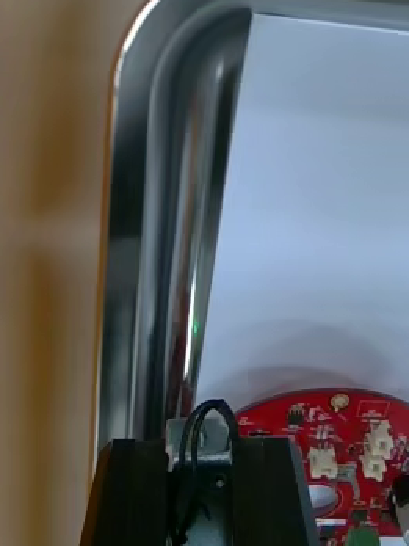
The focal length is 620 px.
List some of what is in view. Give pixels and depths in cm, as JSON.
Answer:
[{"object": "metal tray", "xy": [162, 152], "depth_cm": 15.6}, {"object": "round red circuit board", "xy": [345, 457], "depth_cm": 21.5}]

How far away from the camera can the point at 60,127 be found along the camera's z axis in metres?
0.175

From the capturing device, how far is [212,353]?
20.9 centimetres

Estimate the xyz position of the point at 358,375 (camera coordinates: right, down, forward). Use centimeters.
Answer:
(5.2, 3.4, 21.6)

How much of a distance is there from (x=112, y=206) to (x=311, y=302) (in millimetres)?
78

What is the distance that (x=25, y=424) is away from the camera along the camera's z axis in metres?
0.221

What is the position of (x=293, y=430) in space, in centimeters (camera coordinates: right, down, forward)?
(2.9, 4.9, 20.7)

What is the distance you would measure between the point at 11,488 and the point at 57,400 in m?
0.041

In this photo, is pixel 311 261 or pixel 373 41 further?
pixel 311 261

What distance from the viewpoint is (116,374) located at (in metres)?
0.176

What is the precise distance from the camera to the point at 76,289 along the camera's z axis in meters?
0.198

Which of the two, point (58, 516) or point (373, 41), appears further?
point (58, 516)

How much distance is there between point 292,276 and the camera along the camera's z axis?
7.75 inches

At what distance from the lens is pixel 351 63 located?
0.545ft

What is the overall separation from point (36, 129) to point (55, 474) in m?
0.125

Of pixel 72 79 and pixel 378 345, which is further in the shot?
pixel 378 345

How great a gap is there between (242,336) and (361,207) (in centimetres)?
5.7

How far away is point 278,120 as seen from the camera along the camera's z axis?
0.173 meters
